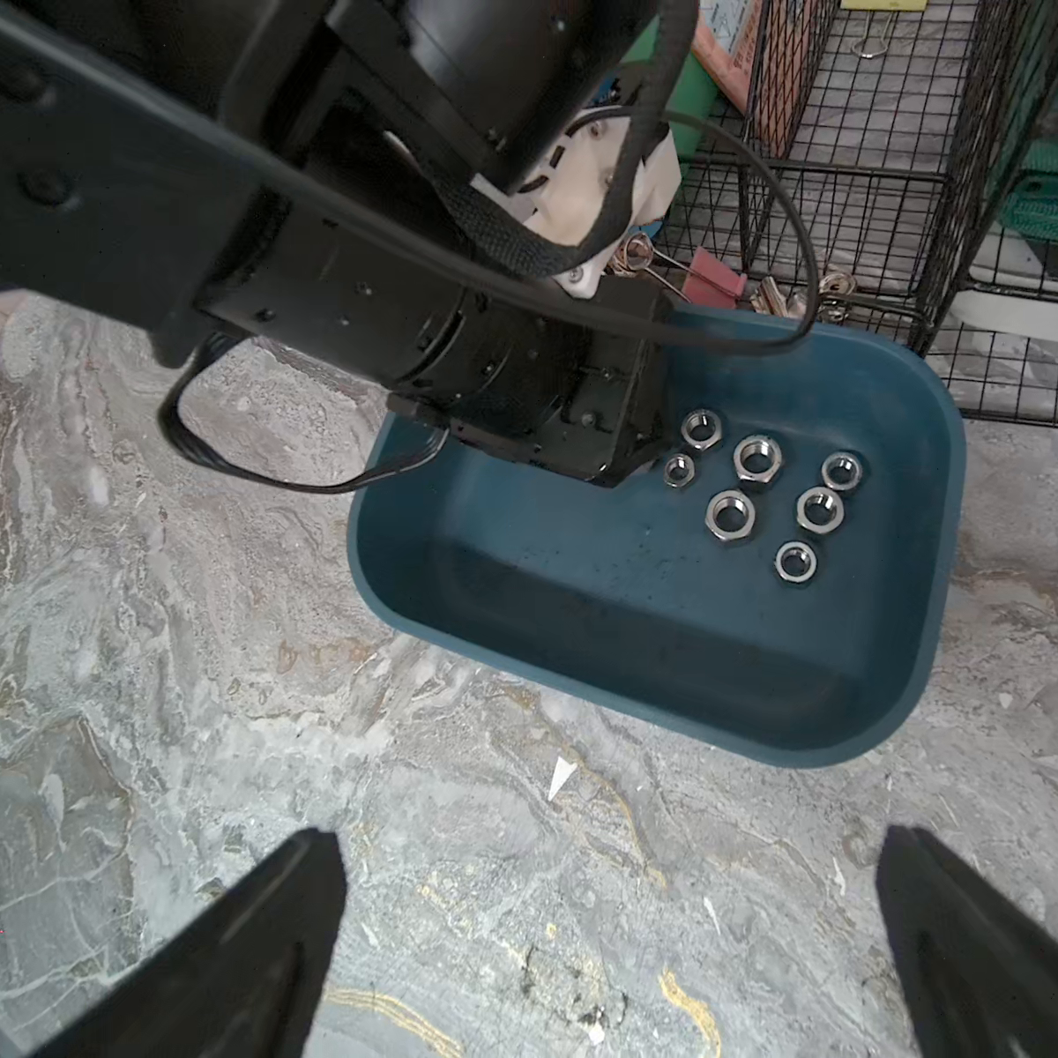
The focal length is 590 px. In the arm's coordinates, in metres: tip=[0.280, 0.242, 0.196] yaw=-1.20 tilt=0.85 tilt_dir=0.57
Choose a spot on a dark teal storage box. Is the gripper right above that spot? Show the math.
Dark teal storage box: at (627, 632)
Going straight down, the gripper lands at: (710, 798)
Gap right in the picture ≈ -0.037 m
Gap up in the picture ≈ 0.070 m
Picture right, in the arm's axes = (cos(yaw), sin(yaw)) = (cos(-1.20), sin(-1.20)) = (0.362, -0.932)
Picture up, in the arm's axes = (-sin(yaw), cos(yaw)) = (0.932, 0.362)
Move = gap right · picture right + gap up · picture up = -0.037 · (0.362, -0.932) + 0.070 · (0.932, 0.362) = (0.052, 0.060) m
Target = tip + move = (0.280, 0.242) + (0.052, 0.060) = (0.332, 0.302) m
Distance to move = √(0.052² + 0.060²) = 0.079 m
Lined up (within 0.02 m)? 0.079 ≥ 0.02, so no
